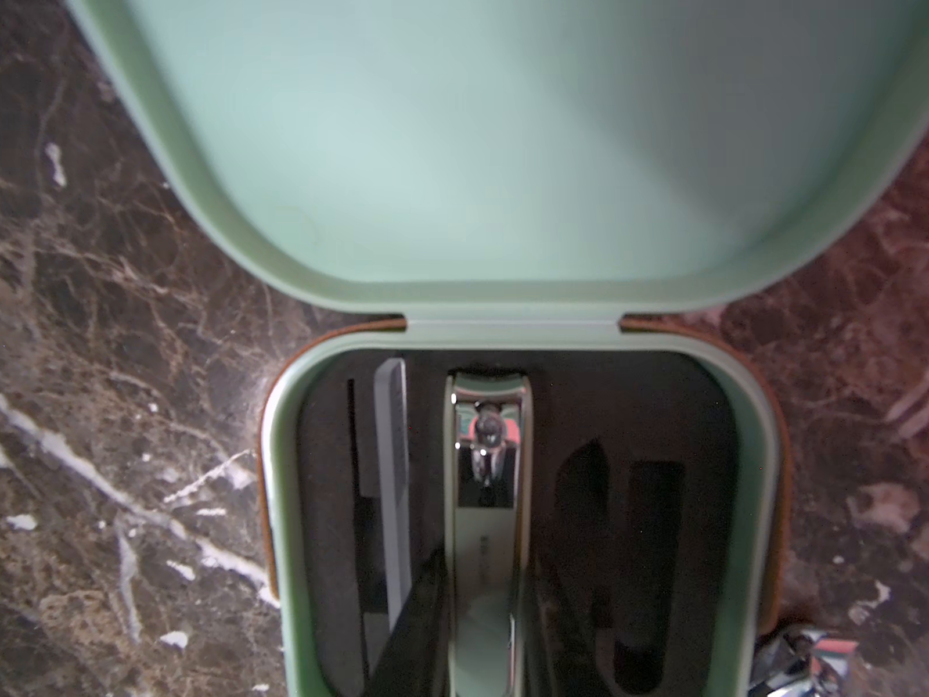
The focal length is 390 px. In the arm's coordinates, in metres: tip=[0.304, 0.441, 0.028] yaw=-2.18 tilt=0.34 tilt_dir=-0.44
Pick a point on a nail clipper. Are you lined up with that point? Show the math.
Nail clipper: pixel (486, 543)
Spot straight below the gripper: (482, 580)
Error right in the picture: about 0.001 m
Error up in the picture: about 0.014 m
Picture right, in the arm's axes = (cos(yaw), sin(yaw)) = (cos(-2.18), sin(-2.18)) = (-0.572, -0.820)
Picture up, in the arm's axes = (-sin(yaw), cos(yaw)) = (0.820, -0.572)
Move = error right * picture right + error up * picture up = 0.001 * (-0.572, -0.820) + 0.014 * (0.820, -0.572) = (0.011, -0.009) m
Goal = tip + move = (0.304, 0.441) + (0.011, -0.009) = (0.315, 0.432) m
Distance to move = sqrt(0.011^2 + (-0.009)^2) = 0.014 m
Lined up (within 0.02 m)? 0.014 < 0.02, so yes
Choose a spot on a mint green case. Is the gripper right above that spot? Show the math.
Mint green case: pixel (754, 482)
Spot straight below the gripper: (482, 580)
Error right in the picture: about 0.062 m
Error up in the picture: about 0.024 m
Picture right, in the arm's axes = (cos(yaw), sin(yaw)) = (cos(-2.18), sin(-2.18)) = (-0.572, -0.820)
Picture up, in the arm's axes = (-sin(yaw), cos(yaw)) = (0.820, -0.572)
Move = error right * picture right + error up * picture up = 0.062 * (-0.572, -0.820) + 0.024 * (0.820, -0.572) = (-0.016, -0.065) m
Goal = tip + move = (0.304, 0.441) + (-0.016, -0.065) = (0.288, 0.376) m
Distance to move = sqrt((-0.016)^2 + (-0.065)^2) = 0.067 m
Lined up (within 0.02 m)? 0.067 >= 0.02, so no
